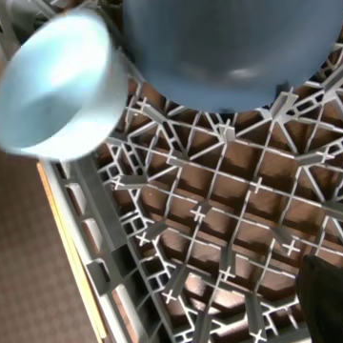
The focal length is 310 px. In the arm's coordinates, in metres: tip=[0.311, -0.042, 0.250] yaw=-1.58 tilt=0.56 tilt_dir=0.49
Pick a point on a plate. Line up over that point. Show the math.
Plate: at (229, 43)
Spot straight below the gripper: (204, 217)
Gap right in the picture: about 0.026 m
Gap up in the picture: about 0.145 m
Picture right, in the arm's axes = (cos(yaw), sin(yaw)) = (cos(-1.58), sin(-1.58)) = (-0.009, -1.000)
Picture up, in the arm's axes = (-sin(yaw), cos(yaw)) = (1.000, -0.009)
Move = gap right * picture right + gap up * picture up = 0.026 * (-0.009, -1.000) + 0.145 * (1.000, -0.009) = (0.145, -0.027) m
Target = tip + move = (0.311, -0.042) + (0.145, -0.027) = (0.456, -0.069) m
Length of the move = sqrt(0.145^2 + (-0.027)^2) = 0.147 m
Lined up before the move (within 0.02 m)? 0.147 >= 0.02, so no
